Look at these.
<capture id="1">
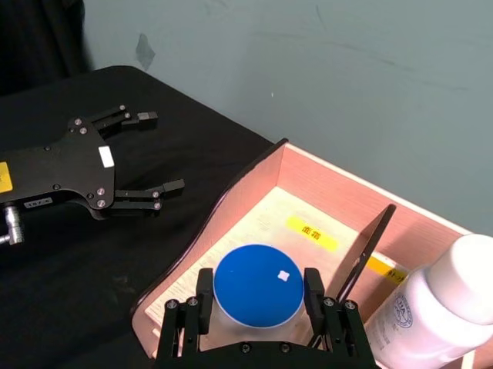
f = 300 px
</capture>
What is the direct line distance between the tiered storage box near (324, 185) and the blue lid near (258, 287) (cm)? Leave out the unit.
14.6
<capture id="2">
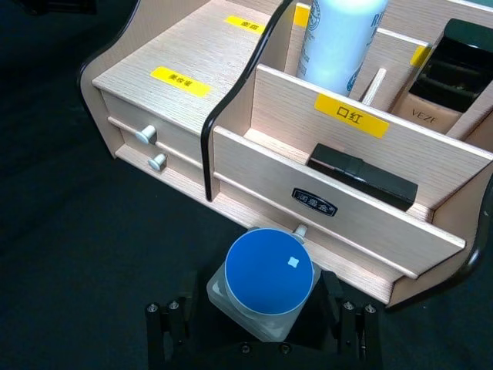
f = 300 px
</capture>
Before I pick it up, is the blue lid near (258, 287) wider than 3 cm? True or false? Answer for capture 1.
true
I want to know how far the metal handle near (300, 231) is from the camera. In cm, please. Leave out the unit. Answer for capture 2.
23.0
